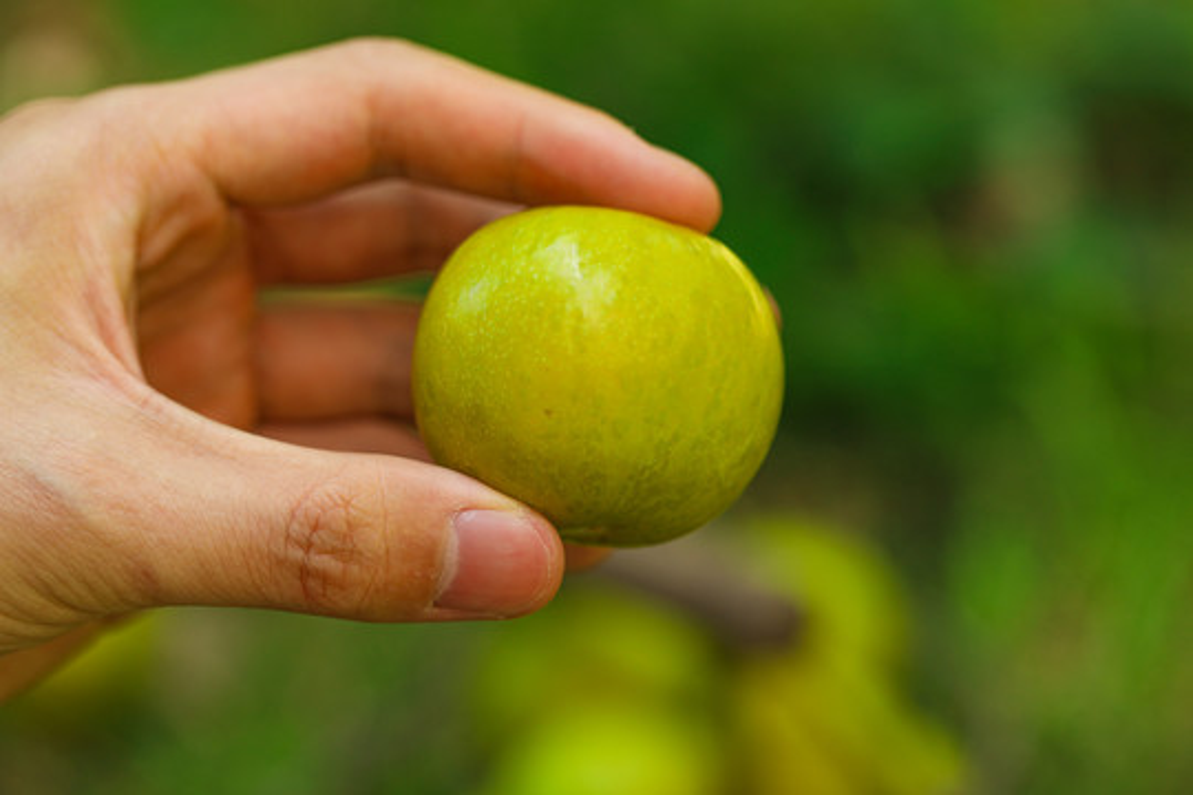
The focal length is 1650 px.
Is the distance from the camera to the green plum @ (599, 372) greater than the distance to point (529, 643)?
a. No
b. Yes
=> a
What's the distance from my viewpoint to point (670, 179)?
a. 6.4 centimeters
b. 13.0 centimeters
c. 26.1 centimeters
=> c
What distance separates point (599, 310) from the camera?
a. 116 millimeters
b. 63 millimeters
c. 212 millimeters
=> c
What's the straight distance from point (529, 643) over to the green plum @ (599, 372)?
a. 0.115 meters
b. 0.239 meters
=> a
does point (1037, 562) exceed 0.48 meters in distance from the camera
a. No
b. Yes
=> a
